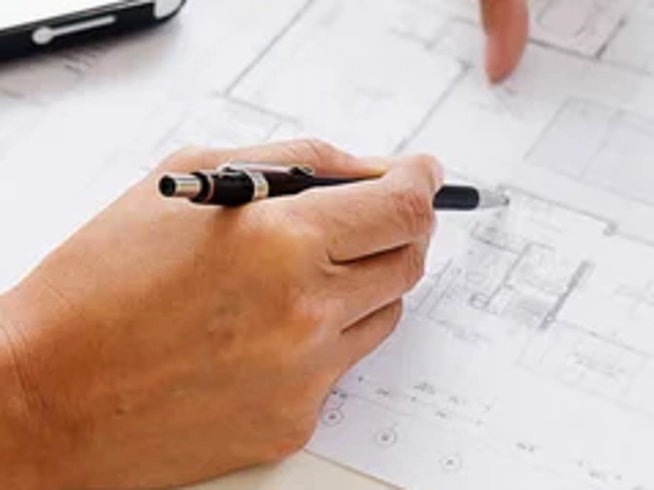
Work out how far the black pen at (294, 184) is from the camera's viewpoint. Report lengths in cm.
80.7 cm
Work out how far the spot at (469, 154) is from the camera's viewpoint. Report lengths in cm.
87.7 cm
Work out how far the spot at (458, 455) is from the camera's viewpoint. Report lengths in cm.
78.2 cm
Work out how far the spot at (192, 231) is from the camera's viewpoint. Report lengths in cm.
79.3 cm
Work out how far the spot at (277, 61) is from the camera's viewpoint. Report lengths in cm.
92.0 cm
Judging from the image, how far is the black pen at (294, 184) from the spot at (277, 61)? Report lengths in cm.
12.1 cm
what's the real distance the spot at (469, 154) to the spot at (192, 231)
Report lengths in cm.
12.8 cm
